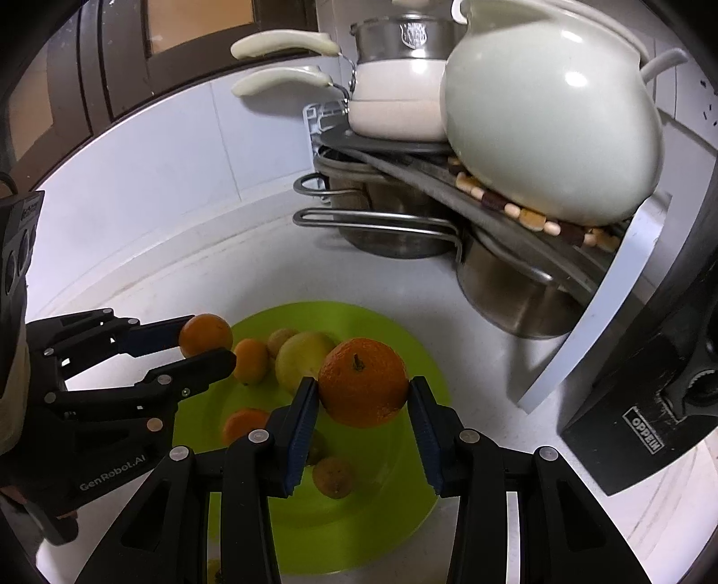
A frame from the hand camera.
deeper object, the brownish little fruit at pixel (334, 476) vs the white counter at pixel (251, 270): The white counter.
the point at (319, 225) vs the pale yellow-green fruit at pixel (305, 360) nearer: The pale yellow-green fruit at pixel (305, 360).
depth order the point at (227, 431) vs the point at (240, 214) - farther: The point at (240, 214).
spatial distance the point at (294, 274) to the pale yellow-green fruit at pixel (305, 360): 159 mm.
